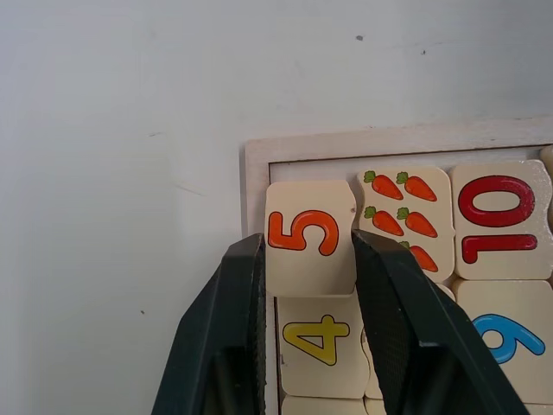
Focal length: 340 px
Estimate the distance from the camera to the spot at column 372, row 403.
10.6 cm.
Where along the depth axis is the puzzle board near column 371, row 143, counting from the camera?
11.0 cm.
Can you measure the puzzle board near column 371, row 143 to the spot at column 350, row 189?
2.0 cm.
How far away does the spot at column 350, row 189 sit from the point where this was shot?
10.2 cm.
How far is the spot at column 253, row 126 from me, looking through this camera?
11.9 cm.
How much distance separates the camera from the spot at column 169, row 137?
12.4 cm.
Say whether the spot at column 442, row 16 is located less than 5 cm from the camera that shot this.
No.
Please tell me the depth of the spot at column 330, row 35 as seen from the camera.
11.5 cm.
